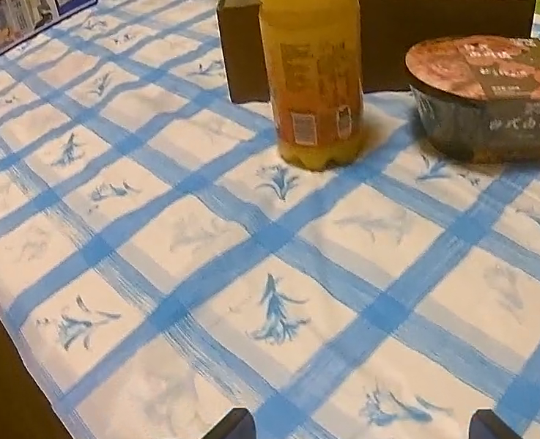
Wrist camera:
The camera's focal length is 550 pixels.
Along the viewing direction, how far away is pixel (281, 218)? Round it.
Pixel (281, 218) sits about 47 centimeters away.

Along the viewing direction, how far away is pixel (162, 434)? Round it.
Pixel (162, 434) sits about 33 centimeters away.

Along the viewing direction, how far away is pixel (537, 377)? Round it.
Pixel (537, 377) sits about 32 centimeters away.

Along the viewing direction, how far away is pixel (300, 154)? Round it.
Pixel (300, 154) sits about 51 centimeters away.

Along the viewing direction, how far away is pixel (421, 172)? Round it.
Pixel (421, 172) sits about 49 centimeters away.

Along the viewing direction, how far away is pixel (286, 388)? Round it.
Pixel (286, 388) sits about 34 centimeters away.

From this vantage point, how far off is pixel (78, 56)? Round it.
About 81 centimeters.

